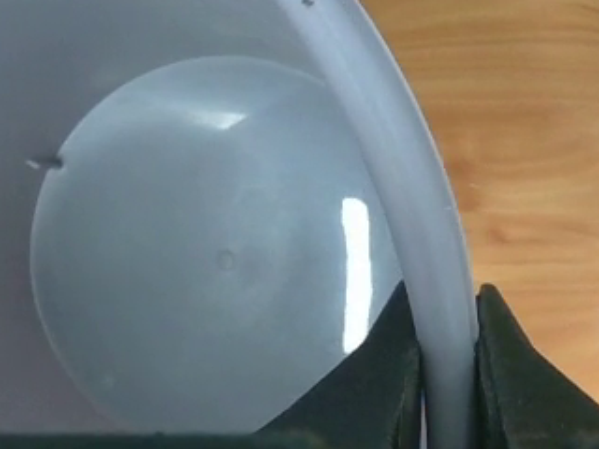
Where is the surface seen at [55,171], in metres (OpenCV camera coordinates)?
(-0.057, -0.013, 0.209)

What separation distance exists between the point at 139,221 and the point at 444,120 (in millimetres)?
203

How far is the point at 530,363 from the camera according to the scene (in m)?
0.099

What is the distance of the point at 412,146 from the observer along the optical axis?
0.327ft

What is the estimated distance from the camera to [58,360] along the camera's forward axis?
21.6 cm

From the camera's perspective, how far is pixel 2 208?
207mm

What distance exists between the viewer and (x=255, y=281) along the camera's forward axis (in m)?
0.199

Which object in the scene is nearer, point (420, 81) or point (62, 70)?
point (62, 70)

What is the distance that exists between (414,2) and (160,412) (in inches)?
9.29

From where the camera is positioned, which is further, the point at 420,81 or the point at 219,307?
the point at 420,81

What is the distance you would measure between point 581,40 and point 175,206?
0.234 meters

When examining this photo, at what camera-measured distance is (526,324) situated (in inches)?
14.59

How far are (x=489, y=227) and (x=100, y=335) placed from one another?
0.692 feet

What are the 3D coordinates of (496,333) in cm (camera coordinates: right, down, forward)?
(2.8, 1.5, 11.2)

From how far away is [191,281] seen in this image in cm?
20.3

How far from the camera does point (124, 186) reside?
0.204m

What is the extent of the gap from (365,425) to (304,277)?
0.114 metres

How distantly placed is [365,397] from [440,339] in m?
0.018

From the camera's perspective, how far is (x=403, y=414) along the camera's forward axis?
8.8cm

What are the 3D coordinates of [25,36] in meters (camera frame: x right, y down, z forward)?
(-0.057, -0.040, 0.183)
